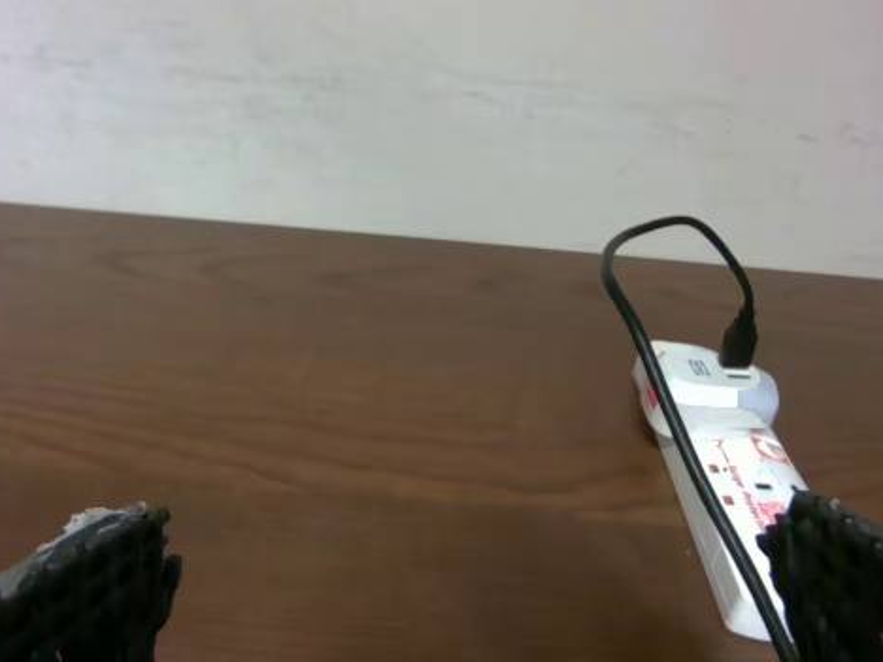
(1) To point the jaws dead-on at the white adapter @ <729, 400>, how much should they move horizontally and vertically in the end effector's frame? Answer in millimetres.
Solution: 159 mm right; 113 mm down
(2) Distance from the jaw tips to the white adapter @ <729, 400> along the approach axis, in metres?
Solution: 0.240 m
